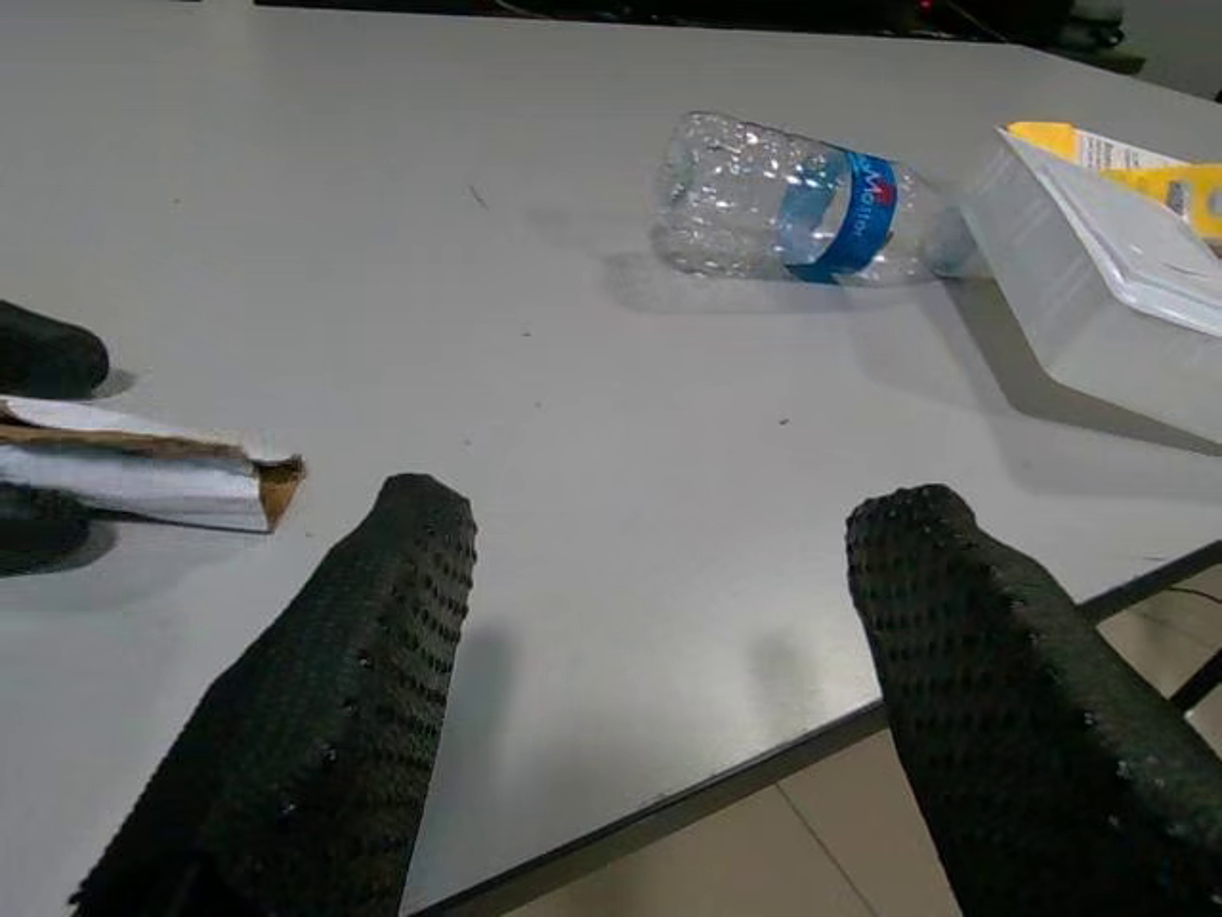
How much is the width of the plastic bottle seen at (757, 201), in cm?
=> 5.3 cm wide.
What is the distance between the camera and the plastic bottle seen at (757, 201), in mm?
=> It's about 301 mm away.
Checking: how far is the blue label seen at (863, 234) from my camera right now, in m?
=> That's 0.308 m.
